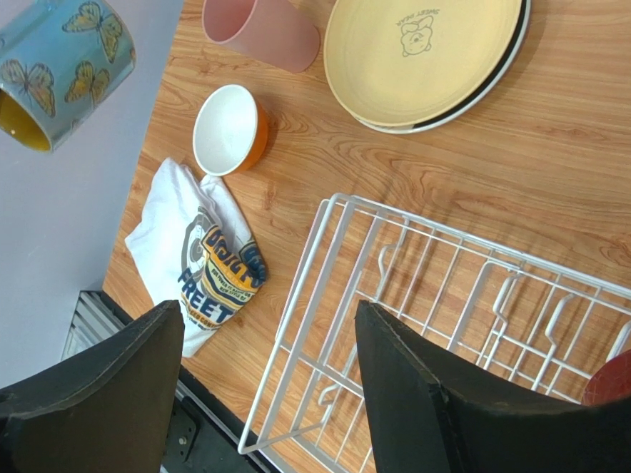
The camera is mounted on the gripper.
Going by the image alone, is the dish rack seen at (527,316) on the right or the left of the light-blue mug seen at (57,59)?
Right.
Taking the light-blue mug seen at (57,59) as the starting point, is the dish rack seen at (527,316) up or down in the frame?
Down.
